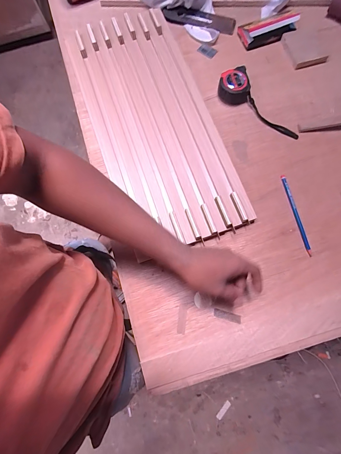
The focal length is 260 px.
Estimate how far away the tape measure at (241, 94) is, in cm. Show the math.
Edge pixels: (237, 66), (295, 139)
Real size parallel to the image plane ≈ 20.4 cm
Size in the image = sqrt((295 - 237)^2 + (139 - 66)^2) = 93 px
Distance = focal length * real size / size in the image = 260 * 20.4 / 93 = 57.0 cm
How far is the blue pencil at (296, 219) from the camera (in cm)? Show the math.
Edge pixels: (282, 175), (311, 256)
Real size parallel to the image plane ≈ 17.4 cm
Size in the image = sqrt((311 - 282)^2 + (256 - 175)^2) = 86 px
Distance = focal length * real size / size in the image = 260 * 17.4 / 86 = 52.6 cm
